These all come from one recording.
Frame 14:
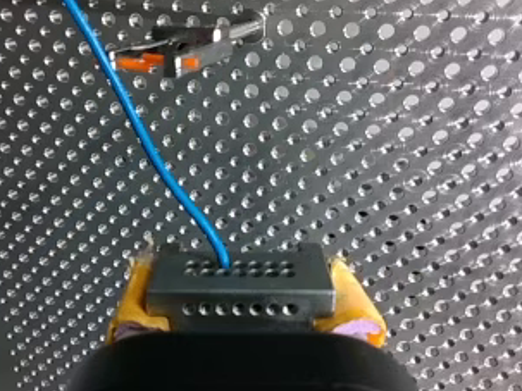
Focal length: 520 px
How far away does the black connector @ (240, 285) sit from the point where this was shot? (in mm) 113 mm
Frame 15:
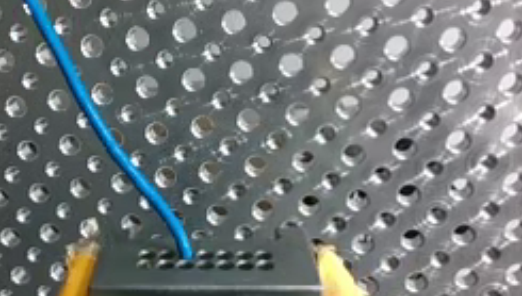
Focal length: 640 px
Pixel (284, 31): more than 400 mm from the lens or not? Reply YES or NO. NO
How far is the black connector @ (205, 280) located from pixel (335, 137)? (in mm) 162 mm
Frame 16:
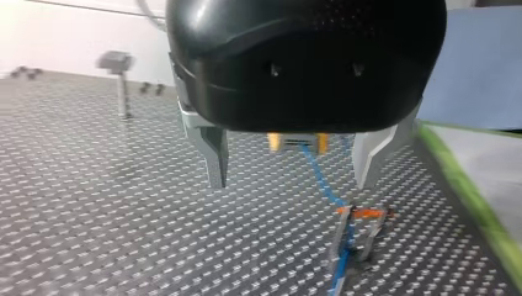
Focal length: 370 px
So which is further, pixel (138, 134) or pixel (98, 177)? Pixel (138, 134)
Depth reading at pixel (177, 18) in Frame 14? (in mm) 336 mm
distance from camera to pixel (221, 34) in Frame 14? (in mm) 215 mm
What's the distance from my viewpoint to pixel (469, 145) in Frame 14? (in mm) 326 mm
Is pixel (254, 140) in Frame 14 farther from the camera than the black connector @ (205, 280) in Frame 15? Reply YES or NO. YES
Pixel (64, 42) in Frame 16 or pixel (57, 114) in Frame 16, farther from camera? Pixel (64, 42) in Frame 16
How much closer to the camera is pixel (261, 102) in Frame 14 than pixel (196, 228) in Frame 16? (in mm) 98 mm
